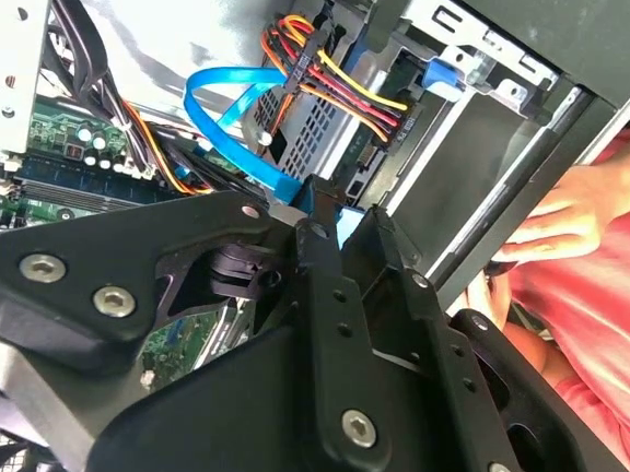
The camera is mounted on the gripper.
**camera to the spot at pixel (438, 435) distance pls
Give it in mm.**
75mm.

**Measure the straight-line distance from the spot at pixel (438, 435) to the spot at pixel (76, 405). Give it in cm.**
5.8cm.

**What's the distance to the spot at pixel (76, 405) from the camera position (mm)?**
61mm.

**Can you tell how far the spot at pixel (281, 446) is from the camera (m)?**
0.063m.

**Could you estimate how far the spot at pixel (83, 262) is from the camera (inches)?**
2.8in.

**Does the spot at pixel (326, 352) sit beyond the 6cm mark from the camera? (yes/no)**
Yes.

